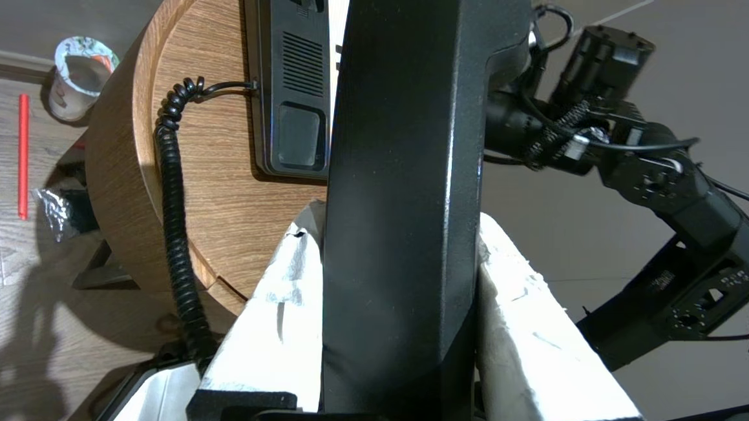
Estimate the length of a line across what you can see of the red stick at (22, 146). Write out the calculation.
Actual span ≈ 23.6 cm
Endpoints: (22, 219), (23, 93)
Apparent span = √((23 − 22)² + (219 − 93)²) = 126 px
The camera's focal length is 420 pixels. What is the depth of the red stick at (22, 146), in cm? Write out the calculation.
Distance = focal length × actual span / apparent span = 420 × 23.6 / 126 = 78.7 cm
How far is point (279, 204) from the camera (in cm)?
40.1
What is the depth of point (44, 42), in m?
0.674
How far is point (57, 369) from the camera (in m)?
0.738
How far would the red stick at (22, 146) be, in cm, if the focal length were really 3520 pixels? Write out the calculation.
Distance = focal length × actual span / apparent span = 3520 × 23.6 / 126 = 659.3 cm
